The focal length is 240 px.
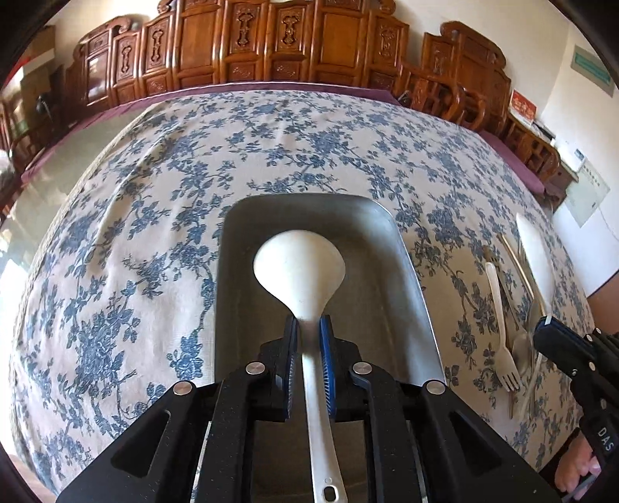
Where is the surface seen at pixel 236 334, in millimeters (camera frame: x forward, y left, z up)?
(156, 51, -50)

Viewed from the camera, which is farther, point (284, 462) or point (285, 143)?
point (285, 143)

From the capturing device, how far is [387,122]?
42.4 cm

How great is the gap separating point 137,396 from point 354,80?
4.413 ft

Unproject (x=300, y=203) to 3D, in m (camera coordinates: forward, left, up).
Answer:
(0.176, 0.007, 0.045)

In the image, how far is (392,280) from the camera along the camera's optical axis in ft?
0.57

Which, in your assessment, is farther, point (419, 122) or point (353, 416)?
point (419, 122)

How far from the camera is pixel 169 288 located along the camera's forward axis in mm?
176

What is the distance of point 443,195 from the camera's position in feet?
0.96

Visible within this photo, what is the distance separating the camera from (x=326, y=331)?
10.3cm

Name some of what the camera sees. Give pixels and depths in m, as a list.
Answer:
- white fork [501,329]: 0.183 m
- blue-flowered tablecloth [154,216]: 0.216 m
- white ladle [298,266]: 0.123 m
- grey metal tray [406,264]: 0.150 m

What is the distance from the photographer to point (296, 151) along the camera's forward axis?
0.989 feet

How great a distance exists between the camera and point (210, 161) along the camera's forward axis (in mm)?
273

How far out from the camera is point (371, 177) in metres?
0.29

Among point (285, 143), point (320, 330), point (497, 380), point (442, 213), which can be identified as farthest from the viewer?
point (285, 143)

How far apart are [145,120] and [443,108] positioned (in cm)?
94.6

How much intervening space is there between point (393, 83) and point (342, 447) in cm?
139.1

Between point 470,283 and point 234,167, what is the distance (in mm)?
305
